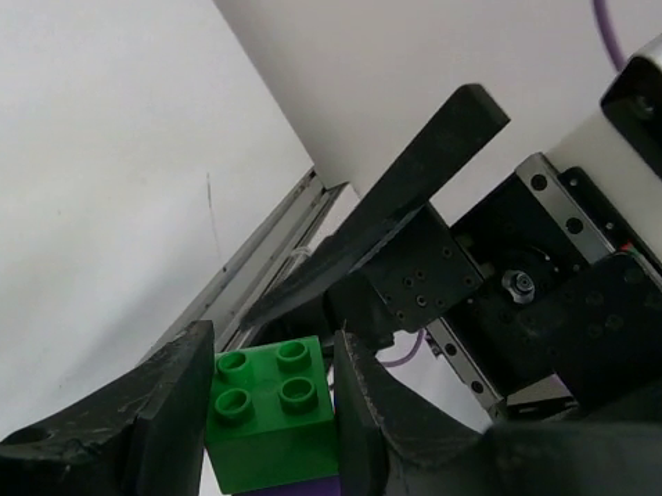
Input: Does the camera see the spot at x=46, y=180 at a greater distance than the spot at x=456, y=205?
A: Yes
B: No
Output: B
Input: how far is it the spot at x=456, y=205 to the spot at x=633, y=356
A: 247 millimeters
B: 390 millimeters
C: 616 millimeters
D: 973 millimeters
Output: C
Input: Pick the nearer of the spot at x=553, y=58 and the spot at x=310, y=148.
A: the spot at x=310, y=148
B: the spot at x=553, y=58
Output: B
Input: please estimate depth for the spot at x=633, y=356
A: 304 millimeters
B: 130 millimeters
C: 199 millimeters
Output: C
